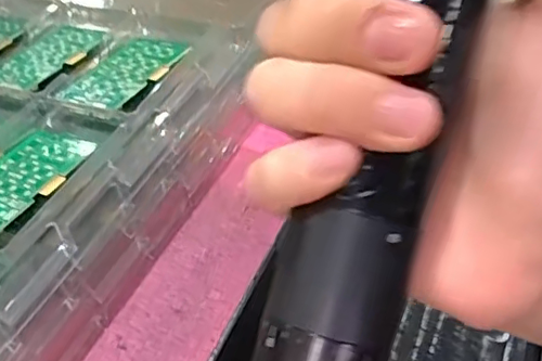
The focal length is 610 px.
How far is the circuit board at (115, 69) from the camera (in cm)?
41.7
